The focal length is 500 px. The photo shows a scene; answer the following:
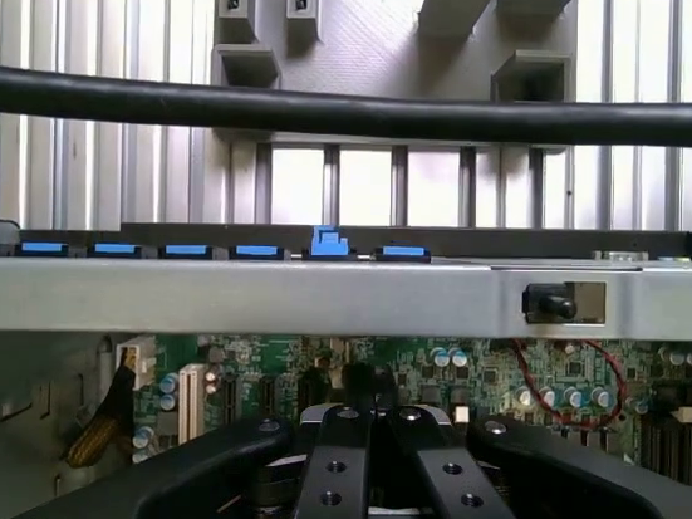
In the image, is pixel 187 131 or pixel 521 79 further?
pixel 187 131

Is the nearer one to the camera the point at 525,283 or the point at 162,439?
the point at 525,283

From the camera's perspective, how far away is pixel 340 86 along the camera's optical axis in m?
0.28

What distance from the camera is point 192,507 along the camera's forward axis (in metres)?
0.09

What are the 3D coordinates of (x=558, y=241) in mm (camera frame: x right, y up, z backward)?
(115, 10, -271)

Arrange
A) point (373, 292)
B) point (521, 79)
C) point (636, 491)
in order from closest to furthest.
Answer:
point (636, 491), point (373, 292), point (521, 79)

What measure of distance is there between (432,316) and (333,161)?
0.609 ft

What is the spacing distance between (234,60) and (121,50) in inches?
3.33

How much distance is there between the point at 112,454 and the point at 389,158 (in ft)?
0.73

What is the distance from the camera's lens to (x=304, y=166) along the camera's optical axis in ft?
0.94

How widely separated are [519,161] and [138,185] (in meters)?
0.22

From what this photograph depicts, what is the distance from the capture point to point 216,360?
0.27 meters

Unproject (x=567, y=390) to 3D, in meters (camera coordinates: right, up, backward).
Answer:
(0.119, -0.070, -0.270)

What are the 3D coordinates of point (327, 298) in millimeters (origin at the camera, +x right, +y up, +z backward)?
(-4, -9, -115)

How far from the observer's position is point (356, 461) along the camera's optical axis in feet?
0.30

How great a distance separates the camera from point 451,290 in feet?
0.38

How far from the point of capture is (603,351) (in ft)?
0.88

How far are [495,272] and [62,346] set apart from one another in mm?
187

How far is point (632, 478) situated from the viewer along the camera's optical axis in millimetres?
87

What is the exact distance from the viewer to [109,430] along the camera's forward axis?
201mm

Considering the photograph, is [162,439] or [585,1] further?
[585,1]

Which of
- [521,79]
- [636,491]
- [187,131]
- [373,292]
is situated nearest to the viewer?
[636,491]

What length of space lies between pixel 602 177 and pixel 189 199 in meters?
0.24
